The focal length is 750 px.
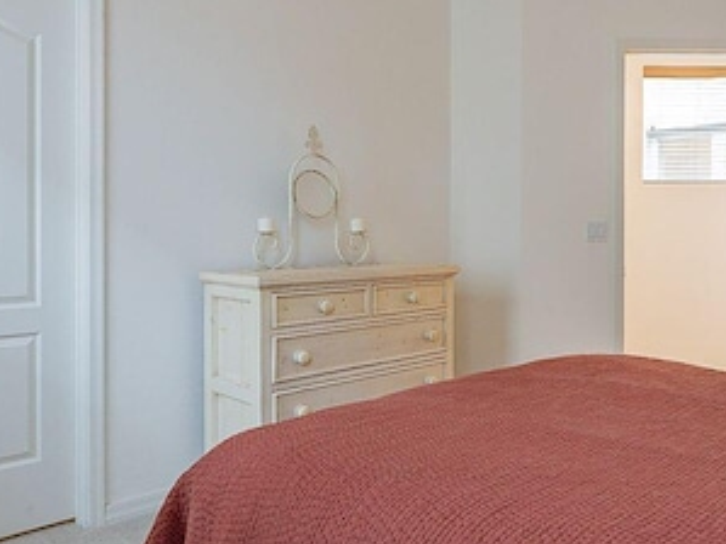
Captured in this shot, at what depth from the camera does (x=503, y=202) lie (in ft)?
12.4

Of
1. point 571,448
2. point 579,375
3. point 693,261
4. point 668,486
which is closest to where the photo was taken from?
point 668,486

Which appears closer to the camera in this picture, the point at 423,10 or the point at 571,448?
the point at 571,448

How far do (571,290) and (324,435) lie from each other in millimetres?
2568

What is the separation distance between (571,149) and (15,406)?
8.75 feet

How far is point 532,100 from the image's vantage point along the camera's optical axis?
3.67 meters

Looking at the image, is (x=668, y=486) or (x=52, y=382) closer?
(x=668, y=486)

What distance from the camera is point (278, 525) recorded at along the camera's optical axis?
3.96 feet

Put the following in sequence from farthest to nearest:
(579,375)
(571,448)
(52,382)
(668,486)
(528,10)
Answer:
(528,10) → (52,382) → (579,375) → (571,448) → (668,486)

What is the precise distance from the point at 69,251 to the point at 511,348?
6.94ft

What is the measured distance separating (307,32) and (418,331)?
144cm

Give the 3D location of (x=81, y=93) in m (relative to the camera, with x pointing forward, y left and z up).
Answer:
(2.78, 1.01, 0.65)

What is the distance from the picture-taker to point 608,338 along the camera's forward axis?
3695 millimetres

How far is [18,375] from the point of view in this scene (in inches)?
108

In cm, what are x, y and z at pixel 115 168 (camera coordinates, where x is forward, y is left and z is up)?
(285, 90, 39)

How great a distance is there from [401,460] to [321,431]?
0.23 meters

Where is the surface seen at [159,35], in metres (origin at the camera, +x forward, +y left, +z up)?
(2.93, 0.78, 0.92)

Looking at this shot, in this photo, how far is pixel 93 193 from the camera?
280 cm

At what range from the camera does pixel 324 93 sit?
137 inches

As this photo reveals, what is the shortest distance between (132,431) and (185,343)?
38 centimetres

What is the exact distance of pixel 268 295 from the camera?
2739 mm

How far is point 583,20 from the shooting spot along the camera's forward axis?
142 inches
